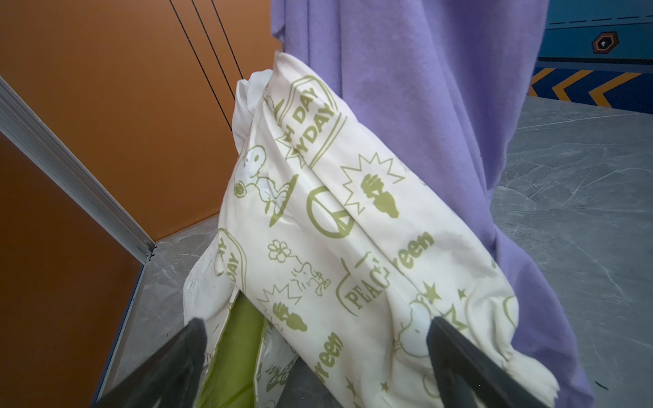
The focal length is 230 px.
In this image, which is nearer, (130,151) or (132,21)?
(132,21)

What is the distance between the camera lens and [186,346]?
77 mm

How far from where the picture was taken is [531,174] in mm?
437

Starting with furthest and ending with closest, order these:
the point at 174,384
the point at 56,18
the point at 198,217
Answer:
the point at 198,217, the point at 56,18, the point at 174,384

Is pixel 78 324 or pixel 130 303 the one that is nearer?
pixel 78 324

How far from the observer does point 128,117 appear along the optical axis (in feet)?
1.609

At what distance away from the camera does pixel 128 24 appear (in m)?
0.426

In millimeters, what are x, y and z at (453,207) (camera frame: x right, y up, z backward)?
(91, -5, -155)

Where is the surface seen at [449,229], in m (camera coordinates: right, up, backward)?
(0.078, -0.016, -0.137)

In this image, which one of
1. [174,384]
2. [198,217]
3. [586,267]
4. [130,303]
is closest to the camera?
[174,384]

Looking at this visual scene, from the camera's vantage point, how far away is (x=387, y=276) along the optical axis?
5.43 inches

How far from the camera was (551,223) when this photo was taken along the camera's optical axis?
353 mm

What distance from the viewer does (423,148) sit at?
0.155m

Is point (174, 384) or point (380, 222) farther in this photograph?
point (380, 222)

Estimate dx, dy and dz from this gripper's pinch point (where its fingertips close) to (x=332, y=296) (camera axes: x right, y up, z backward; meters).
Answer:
(0.010, -0.012, -0.064)

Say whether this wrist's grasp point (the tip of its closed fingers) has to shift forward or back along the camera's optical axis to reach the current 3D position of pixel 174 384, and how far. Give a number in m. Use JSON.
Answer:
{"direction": "back", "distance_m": 0.020}

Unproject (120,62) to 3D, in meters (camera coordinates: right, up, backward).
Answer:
(-0.389, 0.252, -0.446)

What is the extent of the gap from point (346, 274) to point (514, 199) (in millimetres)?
418

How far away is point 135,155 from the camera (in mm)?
527

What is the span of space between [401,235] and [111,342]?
0.592 meters

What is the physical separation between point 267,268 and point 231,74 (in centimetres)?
49.8

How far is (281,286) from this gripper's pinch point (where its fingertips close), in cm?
7.6

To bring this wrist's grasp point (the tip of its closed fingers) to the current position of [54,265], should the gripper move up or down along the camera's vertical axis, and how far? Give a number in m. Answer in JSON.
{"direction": "down", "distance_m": 0.056}

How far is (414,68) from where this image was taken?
141 mm

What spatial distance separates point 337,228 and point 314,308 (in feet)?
0.194

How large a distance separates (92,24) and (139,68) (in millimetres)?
83

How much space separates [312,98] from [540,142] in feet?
1.967
